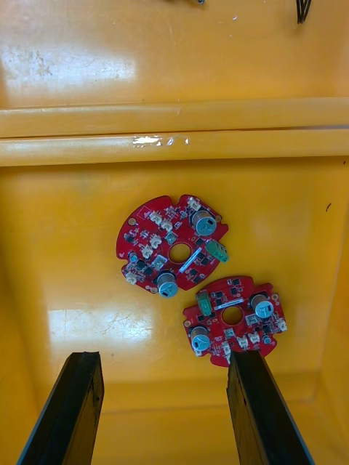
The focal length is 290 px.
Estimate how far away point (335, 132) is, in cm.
16.1
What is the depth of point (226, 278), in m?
0.258
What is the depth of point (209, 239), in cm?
24.1
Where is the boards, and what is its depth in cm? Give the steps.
Pixel: (175, 243)
Edges: (127, 281), (212, 208)
Span in the image = √((212 - 127)² + (281 - 208)²) = 112 px
Physical span ≈ 9.2 cm
Depth = focal length · physical span / span in the image = 290 · 9.2 / 112 = 23.8 cm
